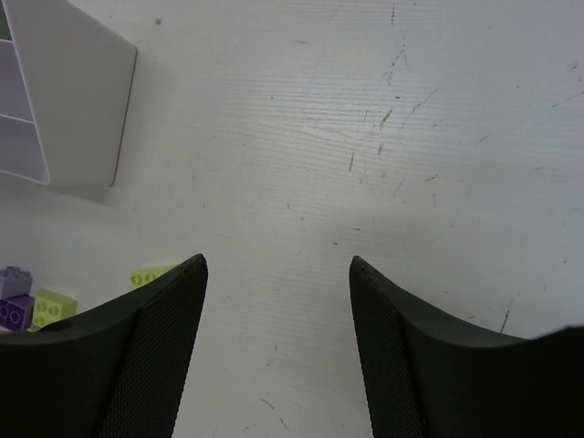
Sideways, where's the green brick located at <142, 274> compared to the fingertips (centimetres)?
Roughly 13.5 centimetres to the left for the green brick located at <142, 274>.

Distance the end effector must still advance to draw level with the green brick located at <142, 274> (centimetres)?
9.3 centimetres along the approach axis.

